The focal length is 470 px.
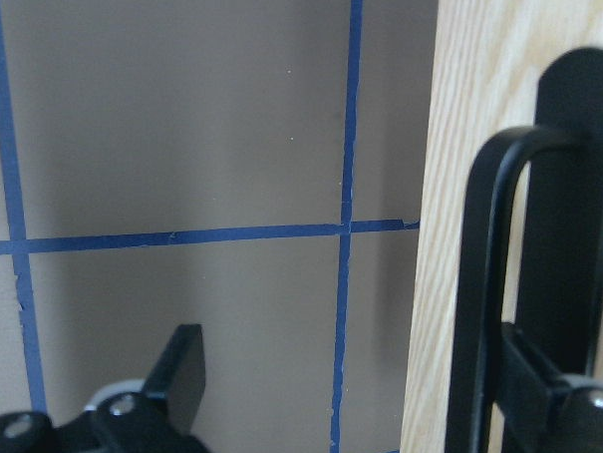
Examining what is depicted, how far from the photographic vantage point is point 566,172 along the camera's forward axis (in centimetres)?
14.0

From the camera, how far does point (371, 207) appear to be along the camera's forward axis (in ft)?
1.287

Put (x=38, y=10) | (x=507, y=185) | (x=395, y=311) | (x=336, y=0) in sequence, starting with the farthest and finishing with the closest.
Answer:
(x=395, y=311) → (x=336, y=0) → (x=38, y=10) → (x=507, y=185)

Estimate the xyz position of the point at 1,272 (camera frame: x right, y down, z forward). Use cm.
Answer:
(-20.4, 3.2, 32.0)

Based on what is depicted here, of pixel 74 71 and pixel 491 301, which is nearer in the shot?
pixel 491 301

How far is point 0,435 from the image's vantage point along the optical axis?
0.298ft

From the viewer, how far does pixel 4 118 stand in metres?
0.298

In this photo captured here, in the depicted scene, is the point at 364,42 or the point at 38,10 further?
the point at 364,42

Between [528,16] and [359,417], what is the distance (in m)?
0.378

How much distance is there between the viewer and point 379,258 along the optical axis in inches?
16.03

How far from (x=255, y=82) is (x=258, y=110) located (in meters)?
0.020

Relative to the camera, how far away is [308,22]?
340mm

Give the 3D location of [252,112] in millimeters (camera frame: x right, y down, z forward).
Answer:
(-36, -84, 344)

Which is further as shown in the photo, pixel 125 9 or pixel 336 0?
pixel 336 0

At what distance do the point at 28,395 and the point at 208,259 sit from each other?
0.163 m

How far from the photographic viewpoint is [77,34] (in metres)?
0.299

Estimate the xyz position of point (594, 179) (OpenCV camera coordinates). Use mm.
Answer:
(85, -14, 133)

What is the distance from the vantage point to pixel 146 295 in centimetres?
35.4

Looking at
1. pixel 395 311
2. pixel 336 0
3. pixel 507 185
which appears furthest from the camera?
pixel 395 311

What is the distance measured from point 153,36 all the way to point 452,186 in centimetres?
22.5

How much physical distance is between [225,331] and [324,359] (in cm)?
9.5

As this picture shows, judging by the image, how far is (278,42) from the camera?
13.27 inches

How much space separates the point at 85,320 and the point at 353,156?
0.239 meters
